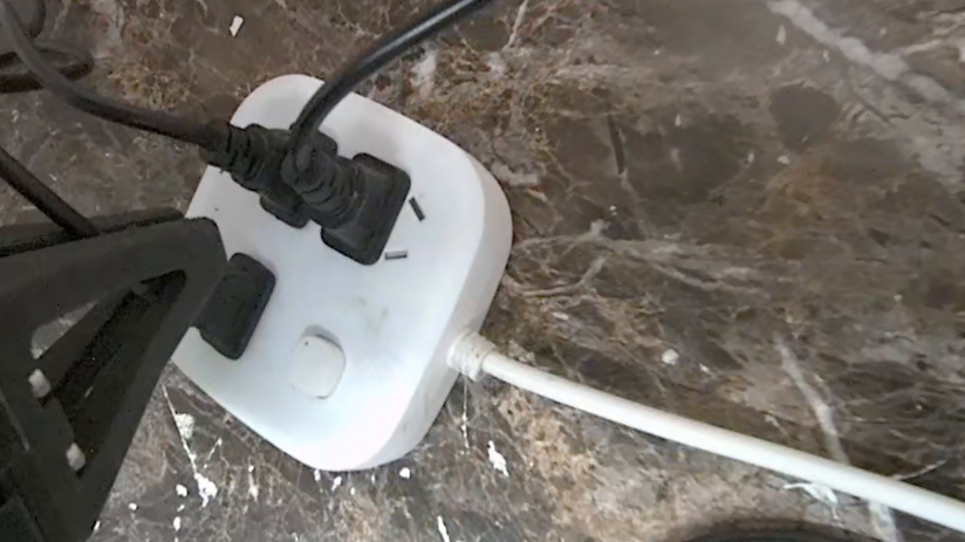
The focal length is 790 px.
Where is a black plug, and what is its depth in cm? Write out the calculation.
Location: (329, 190)
Edges: (226, 135), (394, 223)
Size in the image = sqrt((394 - 226)^2 + (223 - 135)^2) = 190 px
Physical size ≈ 5.0 cm
Depth = focal length * physical size / size in the image = 790 * 5.0 / 190 = 20.8 cm
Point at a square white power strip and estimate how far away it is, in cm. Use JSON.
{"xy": [337, 381], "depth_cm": 22.2}
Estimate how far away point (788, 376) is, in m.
0.203
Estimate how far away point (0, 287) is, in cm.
15.7
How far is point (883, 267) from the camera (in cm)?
19.8
